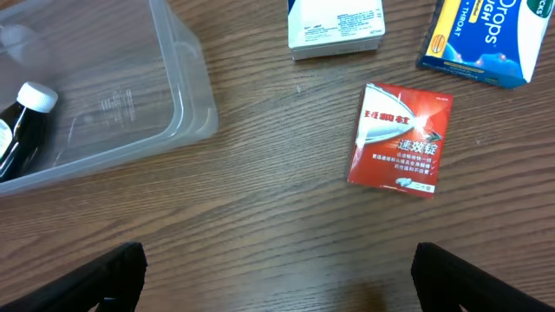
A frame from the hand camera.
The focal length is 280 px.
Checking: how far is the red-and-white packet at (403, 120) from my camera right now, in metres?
0.234 metres
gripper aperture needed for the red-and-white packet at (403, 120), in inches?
2.7 inches
